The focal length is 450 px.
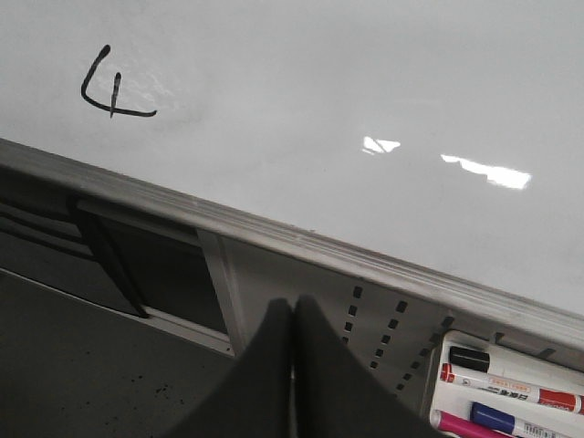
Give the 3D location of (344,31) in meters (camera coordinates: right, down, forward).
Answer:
(0.027, -0.100, 0.251)

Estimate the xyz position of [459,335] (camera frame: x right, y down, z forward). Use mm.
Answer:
(142, 109, 391)

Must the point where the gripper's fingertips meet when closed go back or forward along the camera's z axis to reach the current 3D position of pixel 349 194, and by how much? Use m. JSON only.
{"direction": "forward", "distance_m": 0.153}

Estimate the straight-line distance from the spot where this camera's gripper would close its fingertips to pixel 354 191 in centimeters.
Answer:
16.1

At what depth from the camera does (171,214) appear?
30.0 cm

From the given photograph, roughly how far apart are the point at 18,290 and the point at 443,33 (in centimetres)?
127.7

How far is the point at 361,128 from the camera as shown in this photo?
0.853 feet

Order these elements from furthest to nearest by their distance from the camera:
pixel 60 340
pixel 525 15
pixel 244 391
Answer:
pixel 60 340
pixel 525 15
pixel 244 391

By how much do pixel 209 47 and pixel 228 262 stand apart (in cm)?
21.4

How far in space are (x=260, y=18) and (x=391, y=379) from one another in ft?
1.477

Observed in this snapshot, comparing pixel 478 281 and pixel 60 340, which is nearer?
pixel 478 281

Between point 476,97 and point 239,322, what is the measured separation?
1.344ft

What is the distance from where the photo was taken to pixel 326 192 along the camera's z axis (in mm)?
273

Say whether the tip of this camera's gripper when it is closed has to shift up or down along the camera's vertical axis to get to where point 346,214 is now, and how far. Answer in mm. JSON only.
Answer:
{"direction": "up", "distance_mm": 29}

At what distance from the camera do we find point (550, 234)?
245 millimetres

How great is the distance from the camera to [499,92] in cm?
23.7

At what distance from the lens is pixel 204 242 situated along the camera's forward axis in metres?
0.393

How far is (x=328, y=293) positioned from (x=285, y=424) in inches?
14.41

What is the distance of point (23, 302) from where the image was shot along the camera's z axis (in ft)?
3.810

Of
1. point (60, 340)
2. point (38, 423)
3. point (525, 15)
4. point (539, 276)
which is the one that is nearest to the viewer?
point (525, 15)

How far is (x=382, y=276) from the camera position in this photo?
0.269m

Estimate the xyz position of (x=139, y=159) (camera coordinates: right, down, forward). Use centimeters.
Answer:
(-10.6, -3.4, 30.2)

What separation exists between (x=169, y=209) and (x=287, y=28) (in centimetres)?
13.8

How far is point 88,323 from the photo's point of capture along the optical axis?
1.127 m

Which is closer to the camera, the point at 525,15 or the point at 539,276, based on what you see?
the point at 525,15

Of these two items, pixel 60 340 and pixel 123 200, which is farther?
pixel 60 340

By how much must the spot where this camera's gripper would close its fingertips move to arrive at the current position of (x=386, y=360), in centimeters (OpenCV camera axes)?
(10.2, 14.0, 39.1)
